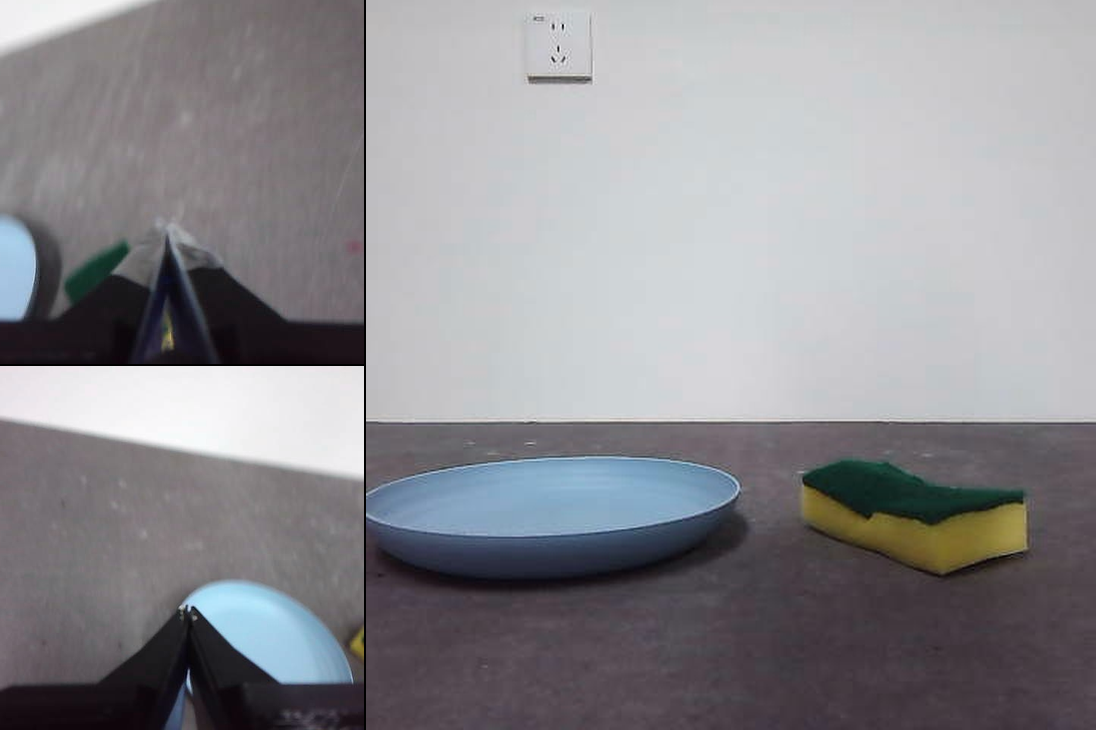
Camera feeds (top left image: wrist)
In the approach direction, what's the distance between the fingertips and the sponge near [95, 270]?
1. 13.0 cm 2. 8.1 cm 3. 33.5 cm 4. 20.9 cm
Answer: 4
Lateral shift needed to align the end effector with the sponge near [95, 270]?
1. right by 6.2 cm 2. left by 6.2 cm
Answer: 2
